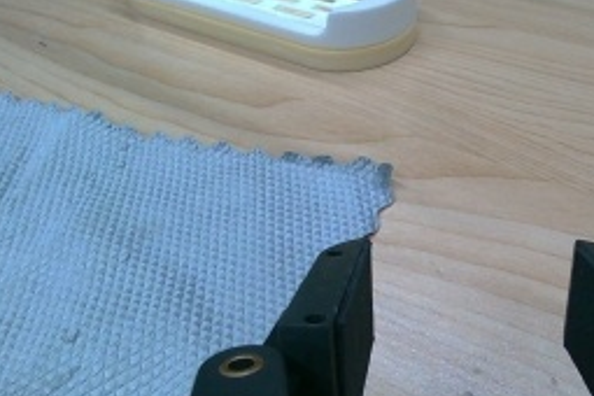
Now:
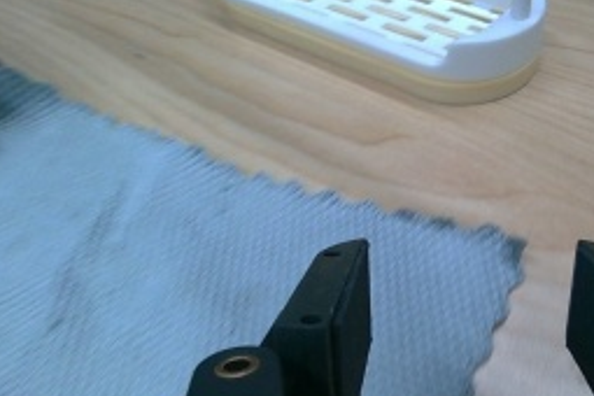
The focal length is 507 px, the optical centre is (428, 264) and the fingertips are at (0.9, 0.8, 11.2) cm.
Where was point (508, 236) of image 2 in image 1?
[379, 166]
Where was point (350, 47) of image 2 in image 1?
[243, 26]
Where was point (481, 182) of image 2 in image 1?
[361, 130]
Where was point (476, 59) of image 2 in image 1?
[353, 27]
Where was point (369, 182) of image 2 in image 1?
[259, 135]
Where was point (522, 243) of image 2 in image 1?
[390, 170]
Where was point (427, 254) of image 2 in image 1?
[308, 188]
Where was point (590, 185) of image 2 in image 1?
[457, 127]
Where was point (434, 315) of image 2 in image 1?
[311, 235]
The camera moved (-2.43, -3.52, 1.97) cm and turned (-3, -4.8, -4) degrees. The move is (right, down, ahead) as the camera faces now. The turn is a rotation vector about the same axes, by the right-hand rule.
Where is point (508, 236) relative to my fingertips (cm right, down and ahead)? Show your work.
In image 1: (379, 166)
Lens distortion: small
Corrected for the turn = (379, 166) rotated by (3, 4.8, 4) degrees = (429, 137)
Shift in y = 137 − 236 = -99 px
Pixels from centre = 137 − 264 = -127 px
Depth = (focal length × move down − pixels from centre × move ahead) / shift = (507 × (-3.52) − (-127) × 1.97) / (-99) = (-1784.64 − (-250.19)) / (-99) = -1534.45 / (-99) = 15.5 cm
Right of the camera = (x − centre x) × depth / focal length = (508 − 428) × 15.5 / 507 = 2.4 cm
Down from the camera = (y − centre y) × depth / focal length = (236 − 264) × 15.5 / 507 = -0.9 cm
Offset = (right, down, depth) − fingertips = (2.4, -0.9, 15.5) − (0.9, 0.8, 11.2) = (1.5, -1.7, 4.3) cm
If I closed now, would that point be between the fingertips? no
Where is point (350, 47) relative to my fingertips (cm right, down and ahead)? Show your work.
In image 1: (243, 26)
Lens distortion: small
Corrected for the turn = (243, 26) rotated by (3, 4.8, 4) degrees = (303, -12)
Shift in y = -12 − 47 = -59 px
Pixels from centre = -12 − 264 = -276 px
Depth = (focal length × move down − pixels from centre × move ahead) / shift = (507 × (-3.52) − (-276) × 1.97) / (-59) = (-1784.64 − (-543.72)) / (-59) = -1240.92 / (-59) = 21.0 cm
Right of the camera = (x − centre x) × depth / focal length = (350 − 428) × 21.0 / 507 = -3.2 cm
Down from the camera = (y − centre y) × depth / focal length = (47 − 264) × 21.0 / 507 = -9.0 cm
Offset = (right, down, depth) − fingertips = (-3.2, -9.0, 21.0) − (0.9, 0.8, 11.2) = (-4.1, -9.8, 9.8) cm
If I closed now, would that point be between the fingertips? no
